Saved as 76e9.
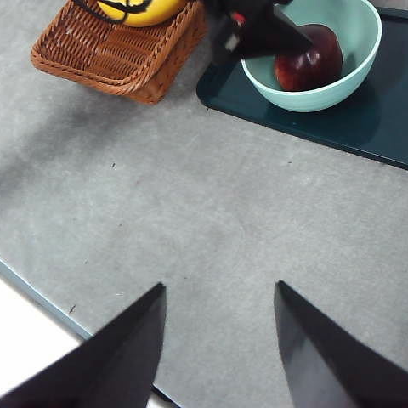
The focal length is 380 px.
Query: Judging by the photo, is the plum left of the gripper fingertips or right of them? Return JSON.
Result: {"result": "right"}
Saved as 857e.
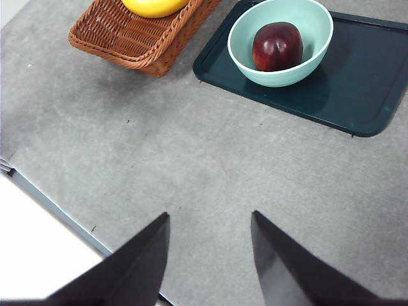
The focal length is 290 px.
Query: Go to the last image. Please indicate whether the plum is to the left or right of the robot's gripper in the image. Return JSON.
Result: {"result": "right"}
